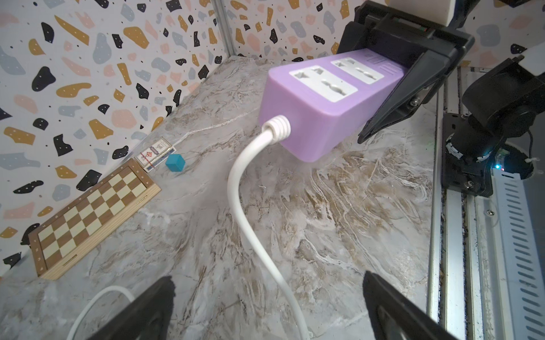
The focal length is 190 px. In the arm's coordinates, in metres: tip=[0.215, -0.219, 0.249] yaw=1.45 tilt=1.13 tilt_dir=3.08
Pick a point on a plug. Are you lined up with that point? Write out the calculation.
Plug: at (330, 92)
Spot straight below the gripper: (290, 318)
Gap right in the picture ≈ 0.041 m
Gap up in the picture ≈ 0.084 m
Picture right, in the arm's axes = (cos(yaw), sin(yaw)) = (cos(1.45), sin(1.45)) = (0.121, 0.993)
Picture up, in the arm's axes = (-sin(yaw), cos(yaw)) = (-0.993, 0.121)
Move = gap right × picture right + gap up × picture up = 0.041 × (0.121, 0.993) + 0.084 × (-0.993, 0.121) = (-0.078, 0.051) m
New position = tip + move = (0.215, -0.219) + (-0.078, 0.051) = (0.137, -0.168) m
Distance to move = √((-0.078)² + 0.051²) = 0.093 m
Lined up (within 0.02 m)? 0.093 ≥ 0.02, so no
